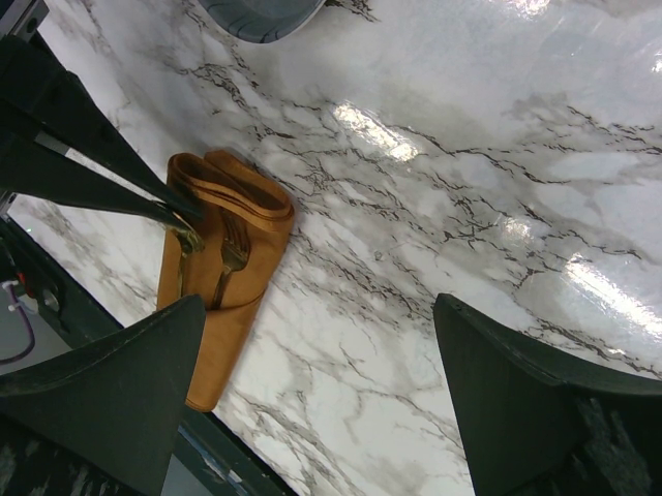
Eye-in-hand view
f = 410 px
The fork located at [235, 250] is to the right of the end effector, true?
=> nope
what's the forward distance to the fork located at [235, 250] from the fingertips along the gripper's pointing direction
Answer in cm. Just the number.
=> 9.2
